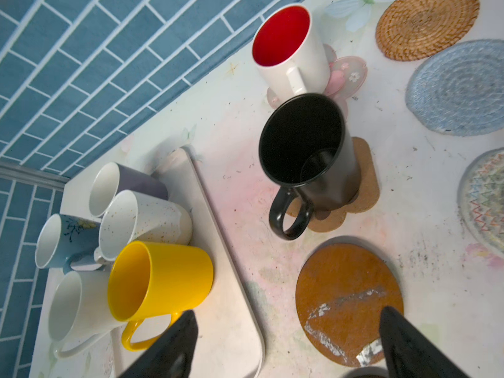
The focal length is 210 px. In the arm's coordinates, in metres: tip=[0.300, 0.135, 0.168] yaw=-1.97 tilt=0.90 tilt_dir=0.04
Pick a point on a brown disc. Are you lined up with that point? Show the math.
Brown disc: at (348, 300)
Where the gripper would land if lowered vertically: (352, 292)
Gap right in the image ≈ -0.005 m
Gap up in the image ≈ -0.007 m
Image right, in the arm's axes = (cos(yaw), sin(yaw)) = (cos(-1.97), sin(-1.97)) = (-0.389, -0.921)
Image up, in the arm's axes = (-sin(yaw), cos(yaw)) = (0.921, -0.389)
Move = gap right × image right + gap up × image up = -0.005 × (-0.389, -0.921) + (-0.007) × (0.921, -0.389) = (-0.005, 0.007) m
Goal = tip + move = (0.300, 0.135) + (-0.005, 0.007) = (0.295, 0.142) m
Distance to move = √((-0.005)² + 0.007²) = 0.009 m
Lined up (within 0.02 m)? 0.009 < 0.02, so yes
